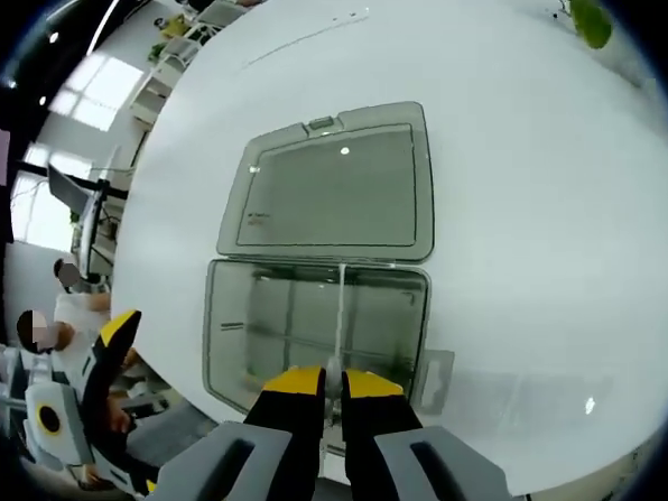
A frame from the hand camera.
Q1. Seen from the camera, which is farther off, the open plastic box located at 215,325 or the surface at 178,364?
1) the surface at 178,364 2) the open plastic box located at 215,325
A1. 1) the surface at 178,364

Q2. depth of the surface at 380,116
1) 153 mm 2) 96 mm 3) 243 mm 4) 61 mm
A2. 1) 153 mm

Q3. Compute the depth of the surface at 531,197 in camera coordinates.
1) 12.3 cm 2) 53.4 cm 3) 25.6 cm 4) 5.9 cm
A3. 1) 12.3 cm

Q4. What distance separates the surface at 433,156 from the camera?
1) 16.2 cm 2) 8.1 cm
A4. 1) 16.2 cm

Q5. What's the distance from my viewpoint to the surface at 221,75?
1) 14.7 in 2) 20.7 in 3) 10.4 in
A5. 1) 14.7 in

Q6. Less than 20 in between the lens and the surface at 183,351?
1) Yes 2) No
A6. 1) Yes

